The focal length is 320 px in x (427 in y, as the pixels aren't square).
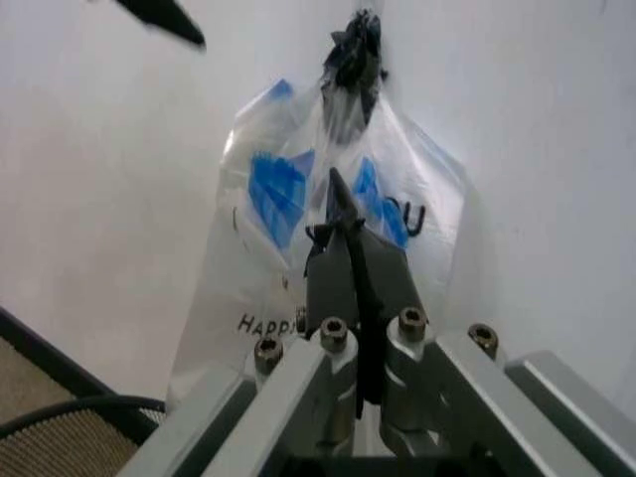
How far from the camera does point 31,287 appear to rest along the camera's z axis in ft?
2.307

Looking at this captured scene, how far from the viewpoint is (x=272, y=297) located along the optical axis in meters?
0.464

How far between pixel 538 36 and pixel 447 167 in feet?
0.501

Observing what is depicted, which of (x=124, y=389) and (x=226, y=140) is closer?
(x=226, y=140)

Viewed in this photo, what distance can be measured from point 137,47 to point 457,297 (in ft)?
1.997

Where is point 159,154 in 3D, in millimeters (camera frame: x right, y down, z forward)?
(-272, -114, 564)

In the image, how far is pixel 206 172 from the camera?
53.4 centimetres

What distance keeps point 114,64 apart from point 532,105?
671mm

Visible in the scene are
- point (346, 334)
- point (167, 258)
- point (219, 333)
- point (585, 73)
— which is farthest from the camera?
point (167, 258)

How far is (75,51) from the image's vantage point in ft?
2.024

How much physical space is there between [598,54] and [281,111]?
0.380 m

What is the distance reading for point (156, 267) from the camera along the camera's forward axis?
1.907 feet

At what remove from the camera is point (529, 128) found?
38.4 cm

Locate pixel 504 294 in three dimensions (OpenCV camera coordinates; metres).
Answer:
(0.239, 0.051, 0.403)

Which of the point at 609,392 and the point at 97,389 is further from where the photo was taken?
the point at 97,389

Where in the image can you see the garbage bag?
(282,200)

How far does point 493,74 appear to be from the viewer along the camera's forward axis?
1.286 ft

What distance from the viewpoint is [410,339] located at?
8.6 centimetres
